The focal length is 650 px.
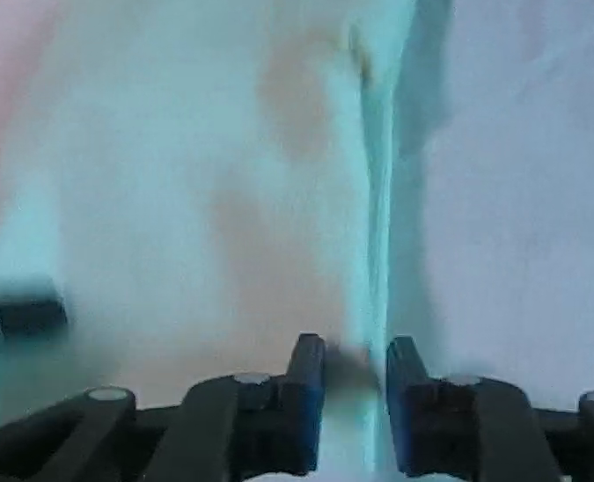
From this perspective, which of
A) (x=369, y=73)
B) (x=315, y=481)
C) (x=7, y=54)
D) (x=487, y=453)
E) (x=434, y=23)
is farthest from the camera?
(x=7, y=54)

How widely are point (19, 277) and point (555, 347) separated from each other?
19.5cm

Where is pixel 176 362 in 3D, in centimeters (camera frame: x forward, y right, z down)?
(19.9, -3.8, 3.8)

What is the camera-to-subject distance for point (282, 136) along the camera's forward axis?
25.3 centimetres

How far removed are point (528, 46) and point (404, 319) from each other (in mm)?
156

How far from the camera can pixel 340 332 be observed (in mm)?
190

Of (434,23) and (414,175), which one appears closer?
(414,175)

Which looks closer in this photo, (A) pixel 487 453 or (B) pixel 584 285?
(A) pixel 487 453

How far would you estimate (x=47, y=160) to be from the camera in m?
0.287

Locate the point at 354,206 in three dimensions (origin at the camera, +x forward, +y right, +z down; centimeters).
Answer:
(22.1, 1.9, -1.2)

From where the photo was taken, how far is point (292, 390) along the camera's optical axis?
10.6 cm

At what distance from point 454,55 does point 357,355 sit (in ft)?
0.543

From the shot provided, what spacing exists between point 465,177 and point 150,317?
11.9 cm

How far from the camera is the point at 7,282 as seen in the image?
24.3cm

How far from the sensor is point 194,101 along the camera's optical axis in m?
0.284

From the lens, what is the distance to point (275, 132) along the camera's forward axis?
25.5 centimetres

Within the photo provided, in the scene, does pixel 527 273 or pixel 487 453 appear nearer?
pixel 487 453

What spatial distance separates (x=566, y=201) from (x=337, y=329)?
90 mm

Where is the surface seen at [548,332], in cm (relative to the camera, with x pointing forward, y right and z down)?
(17.9, 7.2, 2.7)

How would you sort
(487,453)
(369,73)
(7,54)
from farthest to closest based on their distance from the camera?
(7,54)
(369,73)
(487,453)

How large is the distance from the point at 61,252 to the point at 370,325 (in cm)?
12.8

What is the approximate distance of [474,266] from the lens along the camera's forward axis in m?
0.201

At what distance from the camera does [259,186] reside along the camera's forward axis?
0.786ft
